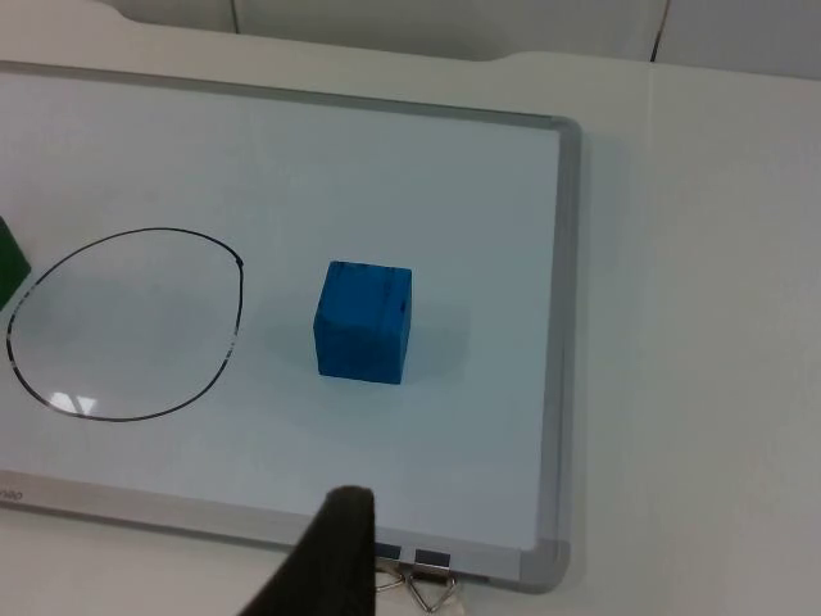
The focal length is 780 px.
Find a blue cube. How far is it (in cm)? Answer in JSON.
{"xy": [363, 313], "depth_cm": 43.7}
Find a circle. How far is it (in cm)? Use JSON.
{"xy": [123, 333], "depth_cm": 49.5}
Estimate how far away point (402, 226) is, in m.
0.558
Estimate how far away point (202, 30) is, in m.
0.738
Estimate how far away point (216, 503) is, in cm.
42.1
